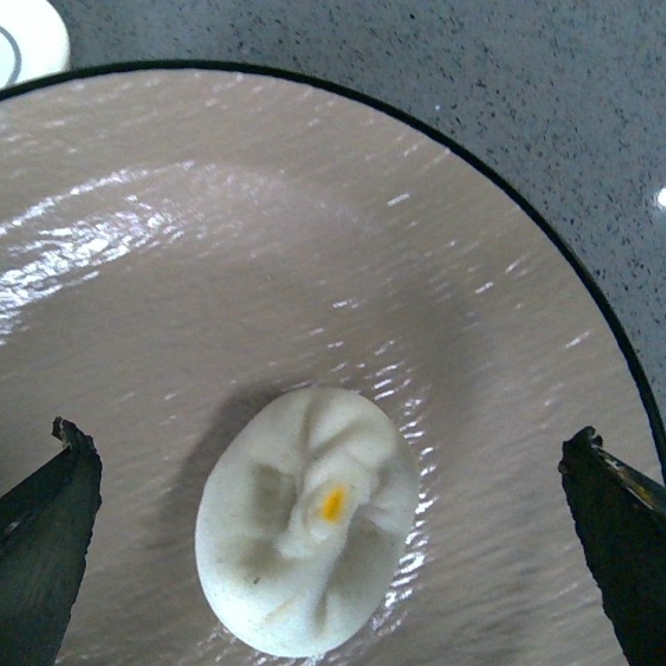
Closer to the TCP: the grey-beige plate at <133, 253> or the cream-white bun at <310, 498>? Tell me briefly. Nearer: the cream-white bun
